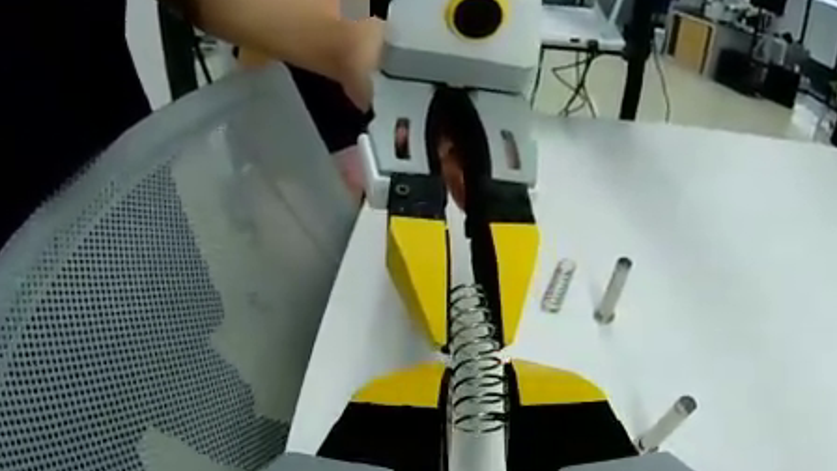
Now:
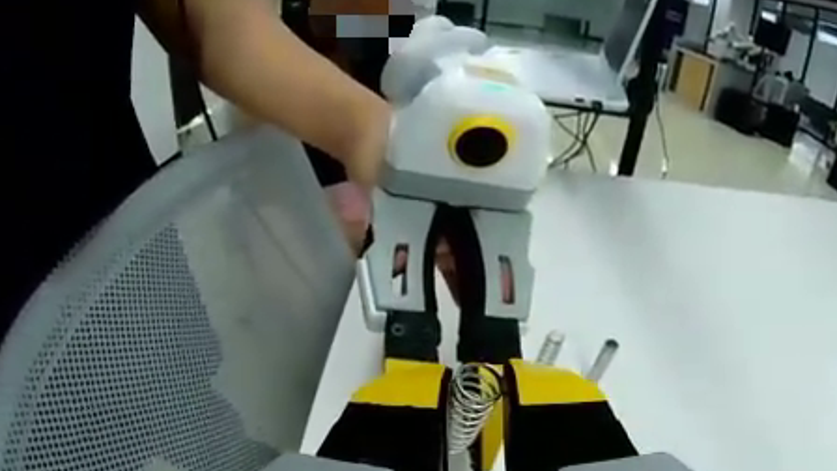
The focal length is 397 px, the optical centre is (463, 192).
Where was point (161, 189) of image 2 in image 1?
[154, 128]
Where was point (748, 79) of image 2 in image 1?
[747, 40]
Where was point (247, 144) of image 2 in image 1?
[243, 87]
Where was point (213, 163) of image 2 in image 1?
[209, 104]
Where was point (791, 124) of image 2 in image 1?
[792, 85]
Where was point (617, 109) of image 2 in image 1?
[613, 47]
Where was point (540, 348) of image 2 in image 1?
[550, 279]
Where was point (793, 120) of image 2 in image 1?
[793, 81]
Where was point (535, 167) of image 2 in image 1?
[522, 43]
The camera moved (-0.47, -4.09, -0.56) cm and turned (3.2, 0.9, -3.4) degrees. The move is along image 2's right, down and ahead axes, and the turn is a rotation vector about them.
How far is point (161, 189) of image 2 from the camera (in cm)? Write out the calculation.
Same point in image 1: (154, 128)
Lens distortion: too large to triangulate
Estimated depth ≈ 21.1 cm
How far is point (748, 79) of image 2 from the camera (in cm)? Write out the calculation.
Same point in image 1: (747, 40)
Lens distortion: too large to triangulate
Estimated depth ≈ 389.4 cm
